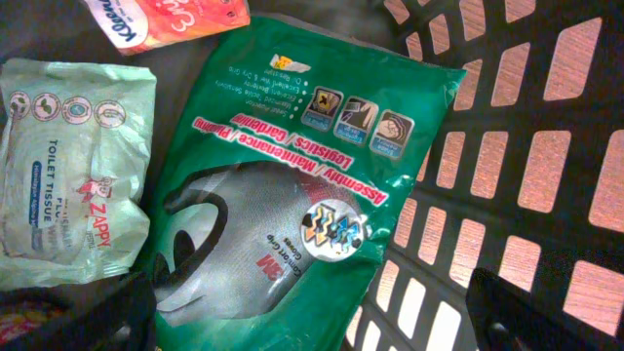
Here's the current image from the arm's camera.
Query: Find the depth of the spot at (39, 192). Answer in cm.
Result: The depth is 16.3 centimetres.
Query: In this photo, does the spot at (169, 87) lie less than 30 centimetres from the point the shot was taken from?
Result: yes
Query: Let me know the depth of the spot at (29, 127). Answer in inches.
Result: I'd say 6.5 inches.
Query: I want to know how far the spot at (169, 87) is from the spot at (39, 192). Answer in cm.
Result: Estimated: 8.9 centimetres.
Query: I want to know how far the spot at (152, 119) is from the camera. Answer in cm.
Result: About 18.6 centimetres.
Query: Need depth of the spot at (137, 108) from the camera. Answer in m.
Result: Roughly 0.177 metres from the viewpoint.
